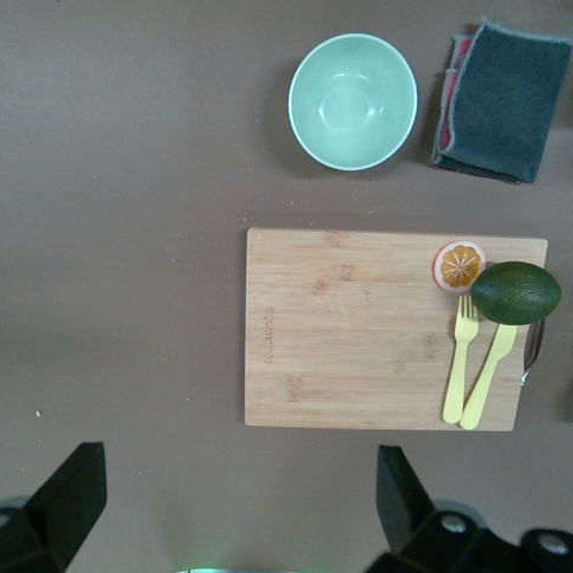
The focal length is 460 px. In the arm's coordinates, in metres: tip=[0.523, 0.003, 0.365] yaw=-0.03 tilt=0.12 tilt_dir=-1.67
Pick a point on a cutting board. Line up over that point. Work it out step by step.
Cutting board: pixel (349, 345)
Where the gripper would land: (265, 267)
Error right in the picture ~ 0.095 m
Error up in the picture ~ -0.094 m
Picture right, in the arm's axes = (cos(yaw), sin(yaw)) = (cos(-0.03), sin(-0.03)) = (1.000, -0.030)
Picture up, in the arm's axes = (-sin(yaw), cos(yaw)) = (0.030, 1.000)
Move = error right * picture right + error up * picture up = 0.095 * (1.000, -0.030) + (-0.094) * (0.030, 1.000) = (0.092, -0.097) m
New position = tip + move = (0.523, 0.003) + (0.092, -0.097) = (0.615, -0.094) m
Length of the move = sqrt(0.092**2 + (-0.097)**2) = 0.134 m
Lined up before moving (within 0.02 m)? 0.134 >= 0.02, so no
